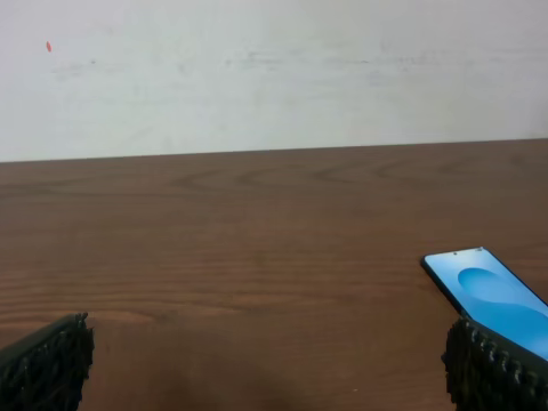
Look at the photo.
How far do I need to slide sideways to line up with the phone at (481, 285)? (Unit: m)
0.191 m to the right or so.
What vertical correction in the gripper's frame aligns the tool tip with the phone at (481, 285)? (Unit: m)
Move 0.142 m down.
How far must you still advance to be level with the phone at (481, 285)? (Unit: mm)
200 mm from the fingertips.
